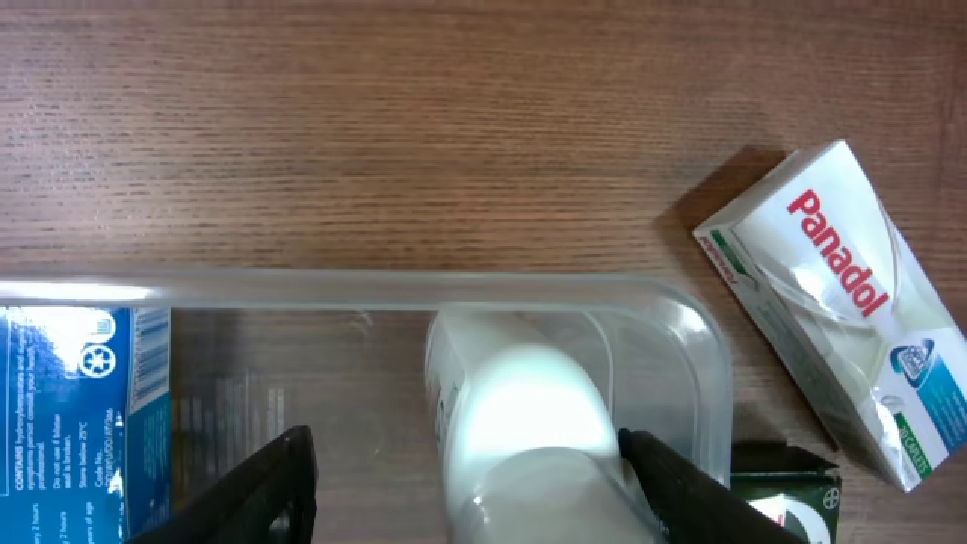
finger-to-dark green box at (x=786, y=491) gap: 13cm
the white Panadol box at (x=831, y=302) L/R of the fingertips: right
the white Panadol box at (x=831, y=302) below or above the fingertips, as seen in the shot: above
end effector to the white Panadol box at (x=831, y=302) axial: 7cm
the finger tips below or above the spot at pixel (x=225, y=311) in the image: below
